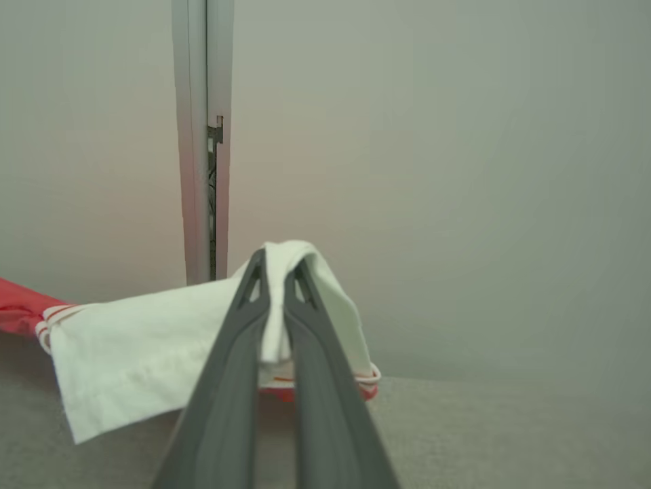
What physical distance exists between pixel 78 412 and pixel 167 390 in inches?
1.27

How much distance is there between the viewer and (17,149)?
0.40 m

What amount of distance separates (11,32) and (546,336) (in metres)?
0.86

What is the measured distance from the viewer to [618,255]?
1.655 ft

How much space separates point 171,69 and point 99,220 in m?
0.24

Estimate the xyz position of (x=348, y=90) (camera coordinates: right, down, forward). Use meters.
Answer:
(0.027, -0.183, 0.400)

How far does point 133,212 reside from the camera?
0.45 metres

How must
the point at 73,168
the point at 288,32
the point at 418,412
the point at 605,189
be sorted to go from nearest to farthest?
1. the point at 418,412
2. the point at 288,32
3. the point at 73,168
4. the point at 605,189

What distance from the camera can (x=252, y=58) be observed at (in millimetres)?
380

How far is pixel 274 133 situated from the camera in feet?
1.37

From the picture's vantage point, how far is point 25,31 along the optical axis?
34.3 cm

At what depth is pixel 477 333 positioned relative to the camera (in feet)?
1.84

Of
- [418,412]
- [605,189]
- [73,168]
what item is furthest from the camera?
[605,189]

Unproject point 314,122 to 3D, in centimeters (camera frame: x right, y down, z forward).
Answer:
(-1.3, -15.2, 41.4)

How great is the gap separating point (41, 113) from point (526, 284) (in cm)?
71.3

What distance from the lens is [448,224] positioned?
479mm

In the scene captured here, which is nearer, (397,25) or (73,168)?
(397,25)

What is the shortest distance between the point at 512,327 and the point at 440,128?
1.112 ft

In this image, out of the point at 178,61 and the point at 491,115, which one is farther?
the point at 491,115

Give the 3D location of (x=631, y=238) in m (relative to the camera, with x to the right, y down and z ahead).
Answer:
(0.416, -0.008, 0.492)

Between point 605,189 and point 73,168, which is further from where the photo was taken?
point 605,189

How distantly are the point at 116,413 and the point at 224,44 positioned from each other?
1.311ft

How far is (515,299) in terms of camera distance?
53.4cm
